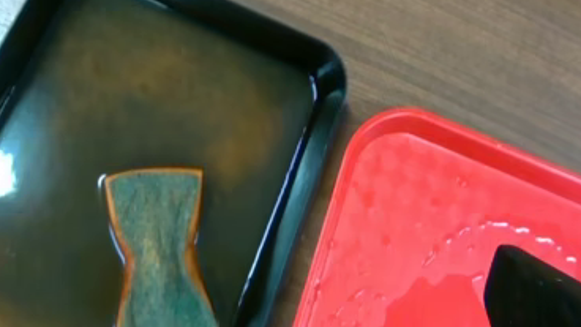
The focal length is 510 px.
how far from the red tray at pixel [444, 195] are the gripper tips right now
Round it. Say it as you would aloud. twenty-nine centimetres
